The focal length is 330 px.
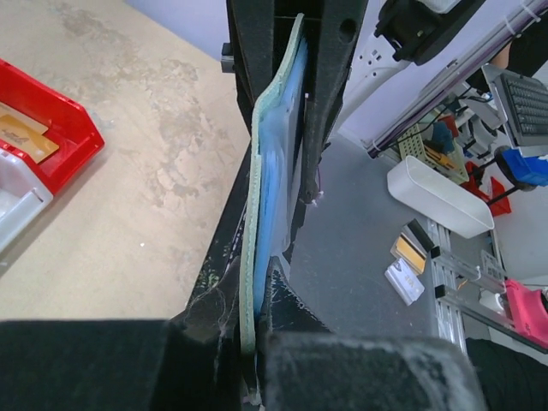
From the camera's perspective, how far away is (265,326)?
2.96 inches

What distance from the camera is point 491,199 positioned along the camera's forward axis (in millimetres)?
2843

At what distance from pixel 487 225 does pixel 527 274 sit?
2125 millimetres

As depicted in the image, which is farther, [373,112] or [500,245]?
[500,245]

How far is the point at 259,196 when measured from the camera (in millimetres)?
95

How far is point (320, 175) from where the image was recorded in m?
0.80

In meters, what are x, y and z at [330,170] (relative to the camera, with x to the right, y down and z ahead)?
(0.130, -0.093, 0.826)

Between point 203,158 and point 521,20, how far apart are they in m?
0.68

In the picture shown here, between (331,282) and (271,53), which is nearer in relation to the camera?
(271,53)

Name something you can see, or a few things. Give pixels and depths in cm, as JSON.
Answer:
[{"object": "red bin", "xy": [69, 128], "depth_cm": 50.8}, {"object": "holder", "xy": [267, 189], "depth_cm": 10.0}, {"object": "white bin", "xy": [17, 201], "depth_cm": 40.9}, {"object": "orange card", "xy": [21, 138], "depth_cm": 48.4}]

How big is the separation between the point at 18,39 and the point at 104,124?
8.18 inches

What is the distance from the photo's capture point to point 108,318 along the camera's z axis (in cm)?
43.6

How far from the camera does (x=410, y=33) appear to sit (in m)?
0.45

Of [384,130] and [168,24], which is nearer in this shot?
[168,24]

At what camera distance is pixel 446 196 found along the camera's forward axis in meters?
0.95

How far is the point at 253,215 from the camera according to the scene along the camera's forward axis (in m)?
0.09

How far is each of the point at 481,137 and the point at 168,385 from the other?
5.224 ft

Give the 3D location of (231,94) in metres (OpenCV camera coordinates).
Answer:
(-0.111, -0.270, 0.788)
